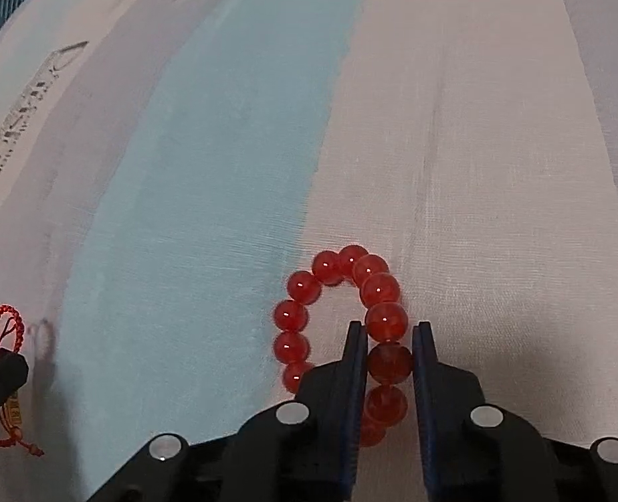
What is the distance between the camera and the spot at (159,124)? 25.9 centimeters.
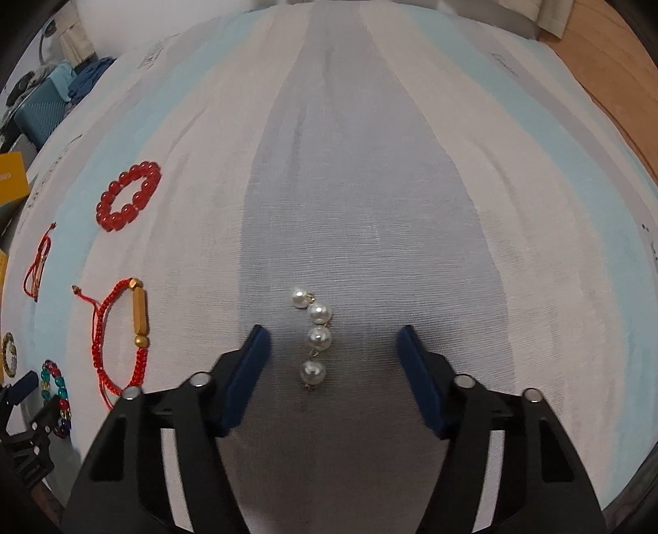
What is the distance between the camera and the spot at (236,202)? 15.0 centimeters.
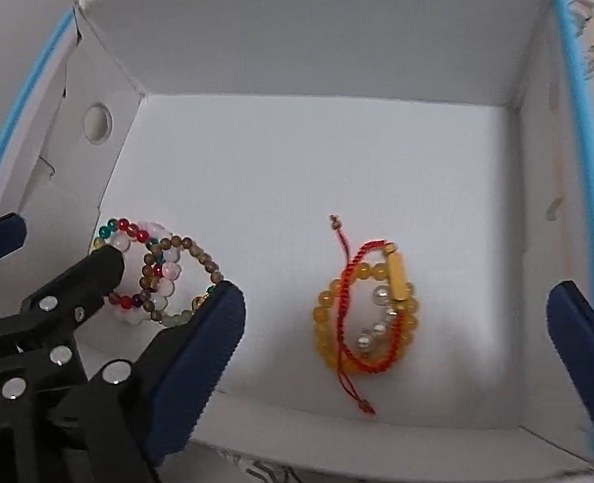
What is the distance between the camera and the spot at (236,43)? 26.9 centimeters.
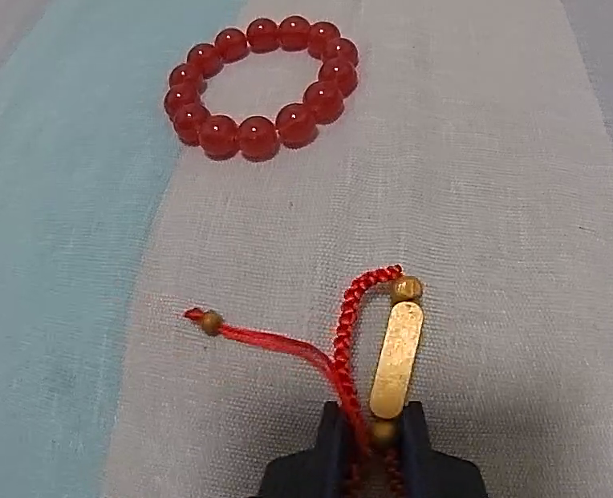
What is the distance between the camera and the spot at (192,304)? 14.2 centimeters.
